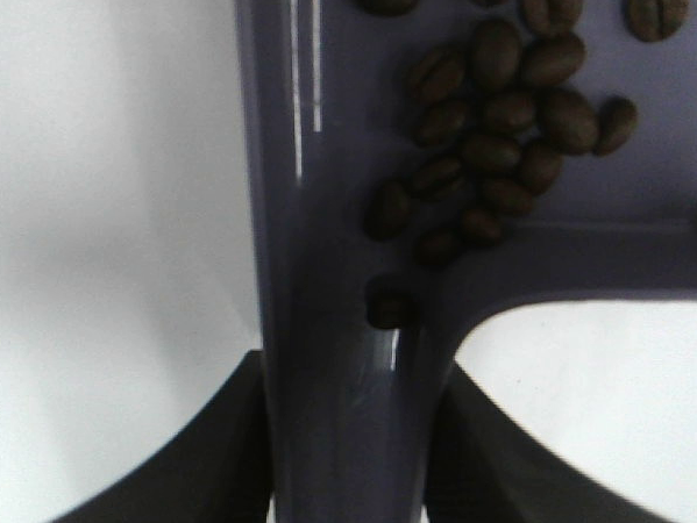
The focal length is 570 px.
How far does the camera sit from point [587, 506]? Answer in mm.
68mm or so.

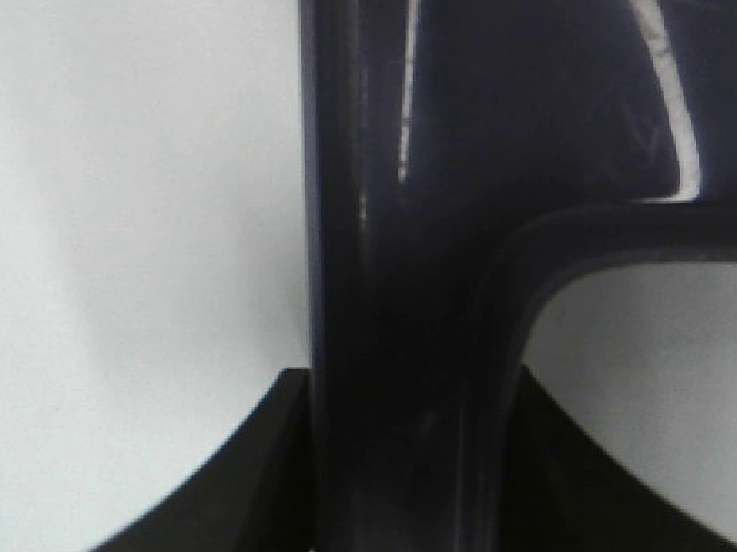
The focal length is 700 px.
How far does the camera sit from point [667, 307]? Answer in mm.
132mm or so.

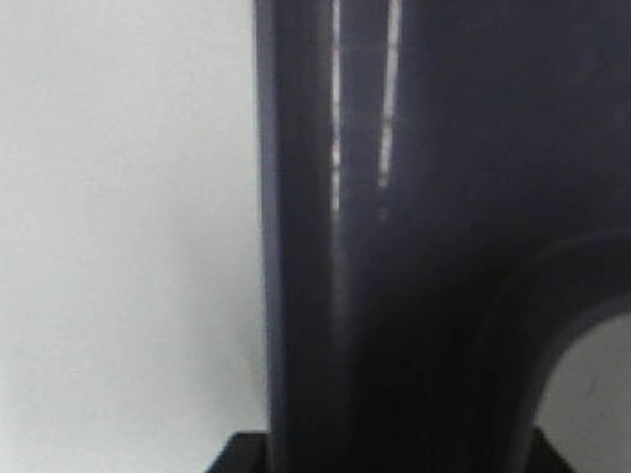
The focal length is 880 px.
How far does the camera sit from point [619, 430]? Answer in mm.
137mm or so.

